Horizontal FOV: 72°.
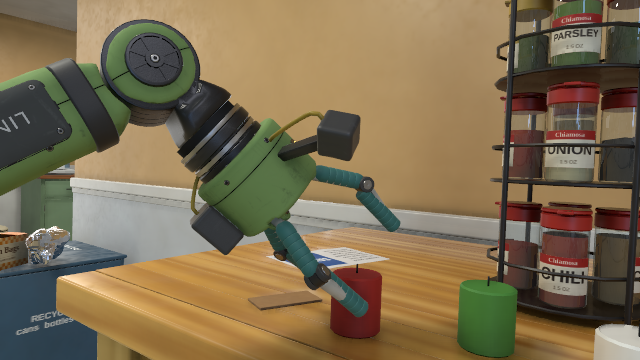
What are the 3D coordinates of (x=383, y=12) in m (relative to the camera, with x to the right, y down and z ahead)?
(0.154, -0.406, 1.063)

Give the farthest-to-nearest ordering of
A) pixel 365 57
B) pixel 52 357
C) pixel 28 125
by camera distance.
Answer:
pixel 52 357 > pixel 365 57 > pixel 28 125

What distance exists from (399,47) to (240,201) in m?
0.831

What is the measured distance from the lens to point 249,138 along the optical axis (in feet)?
1.051

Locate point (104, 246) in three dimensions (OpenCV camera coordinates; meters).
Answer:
(-0.914, 0.282, 1.864)

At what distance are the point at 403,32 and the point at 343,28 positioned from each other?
17.5 cm

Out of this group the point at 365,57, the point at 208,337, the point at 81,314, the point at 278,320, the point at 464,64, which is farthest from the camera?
the point at 365,57

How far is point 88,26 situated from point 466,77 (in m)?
1.737

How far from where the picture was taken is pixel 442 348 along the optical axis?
13.83 inches

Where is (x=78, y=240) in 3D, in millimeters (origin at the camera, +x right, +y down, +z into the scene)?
(-1102, 276, 2005)

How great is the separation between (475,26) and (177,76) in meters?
0.806

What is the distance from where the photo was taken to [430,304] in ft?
1.522

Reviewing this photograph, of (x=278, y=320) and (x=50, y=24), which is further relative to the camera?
(x=50, y=24)

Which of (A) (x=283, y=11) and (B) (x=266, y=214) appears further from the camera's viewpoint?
(A) (x=283, y=11)

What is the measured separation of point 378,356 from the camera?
332 millimetres

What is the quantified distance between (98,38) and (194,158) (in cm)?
189.6

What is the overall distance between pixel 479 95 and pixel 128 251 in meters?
1.449

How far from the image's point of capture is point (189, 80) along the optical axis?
0.306m

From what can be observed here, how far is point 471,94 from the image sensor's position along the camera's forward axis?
93.8cm

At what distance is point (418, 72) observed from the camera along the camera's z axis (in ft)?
3.314

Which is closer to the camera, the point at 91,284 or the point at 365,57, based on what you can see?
the point at 91,284

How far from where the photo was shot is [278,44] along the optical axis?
4.163ft

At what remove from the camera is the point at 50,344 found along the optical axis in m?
1.464
